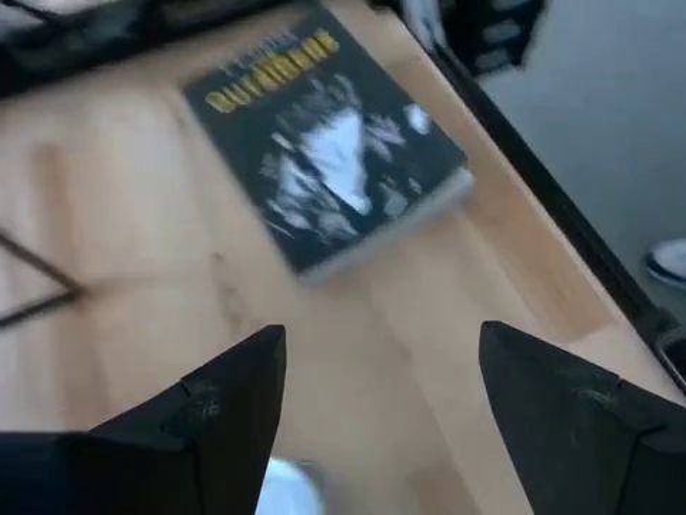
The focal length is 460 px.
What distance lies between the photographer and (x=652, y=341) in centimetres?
28.0

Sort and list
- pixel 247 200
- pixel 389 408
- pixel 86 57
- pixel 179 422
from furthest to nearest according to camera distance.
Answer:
pixel 86 57 → pixel 247 200 → pixel 389 408 → pixel 179 422

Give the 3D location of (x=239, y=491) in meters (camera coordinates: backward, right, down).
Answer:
(-0.071, -0.016, 0.036)

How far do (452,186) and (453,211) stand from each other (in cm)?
2.3

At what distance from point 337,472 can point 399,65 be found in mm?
324

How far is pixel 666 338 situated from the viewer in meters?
0.267

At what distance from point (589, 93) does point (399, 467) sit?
1.297m

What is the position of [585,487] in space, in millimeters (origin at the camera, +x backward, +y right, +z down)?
(-69, 37, 35)

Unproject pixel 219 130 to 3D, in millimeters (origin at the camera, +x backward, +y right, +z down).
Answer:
(-360, -96, -98)

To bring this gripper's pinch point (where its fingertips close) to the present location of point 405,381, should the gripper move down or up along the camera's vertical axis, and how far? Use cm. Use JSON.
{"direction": "down", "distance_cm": 5.5}

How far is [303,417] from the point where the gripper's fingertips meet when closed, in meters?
0.183

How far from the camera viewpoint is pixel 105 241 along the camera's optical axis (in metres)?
0.336

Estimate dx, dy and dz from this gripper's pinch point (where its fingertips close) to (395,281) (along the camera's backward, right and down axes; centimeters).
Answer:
(-20.0, 2.5, -0.4)

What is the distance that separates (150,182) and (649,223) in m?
1.118

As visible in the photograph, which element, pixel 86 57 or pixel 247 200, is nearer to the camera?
pixel 247 200

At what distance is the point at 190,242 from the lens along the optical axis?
332 mm

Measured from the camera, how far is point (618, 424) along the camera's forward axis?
6.2 centimetres

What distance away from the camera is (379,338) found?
0.960 feet

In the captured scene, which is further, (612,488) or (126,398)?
(126,398)

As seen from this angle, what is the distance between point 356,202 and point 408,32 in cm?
20.0

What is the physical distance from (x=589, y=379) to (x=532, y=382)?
1.2 cm

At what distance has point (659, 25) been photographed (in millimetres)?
1359

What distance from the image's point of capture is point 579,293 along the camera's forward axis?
0.299m

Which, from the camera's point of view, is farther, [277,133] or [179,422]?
[277,133]

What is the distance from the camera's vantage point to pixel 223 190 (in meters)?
0.350

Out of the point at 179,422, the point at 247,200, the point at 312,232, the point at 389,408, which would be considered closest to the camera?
the point at 179,422

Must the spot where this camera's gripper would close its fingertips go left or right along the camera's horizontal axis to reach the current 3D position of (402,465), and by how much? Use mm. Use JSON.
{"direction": "right", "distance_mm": 23}
